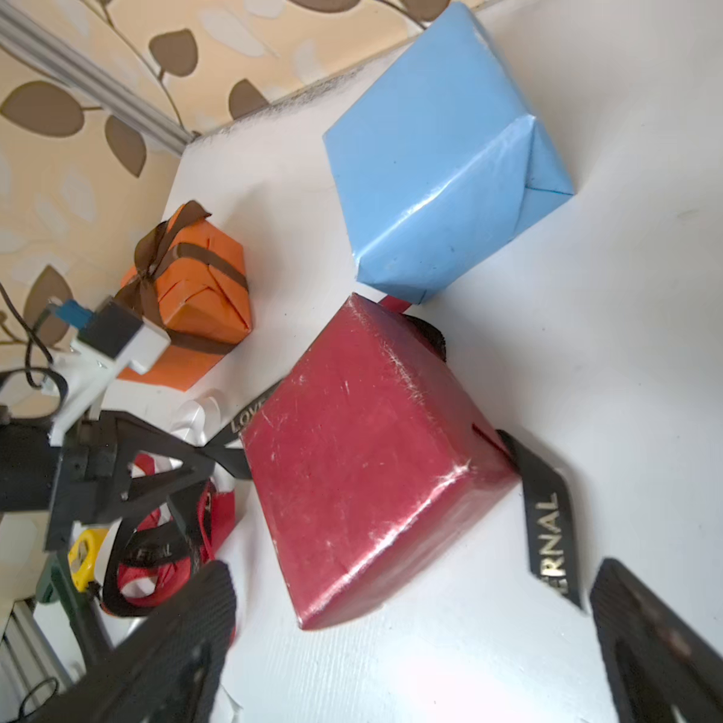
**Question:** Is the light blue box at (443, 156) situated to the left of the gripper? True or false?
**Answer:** False

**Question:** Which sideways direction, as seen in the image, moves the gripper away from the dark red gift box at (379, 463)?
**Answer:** right

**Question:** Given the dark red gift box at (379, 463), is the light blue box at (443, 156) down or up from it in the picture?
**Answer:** up

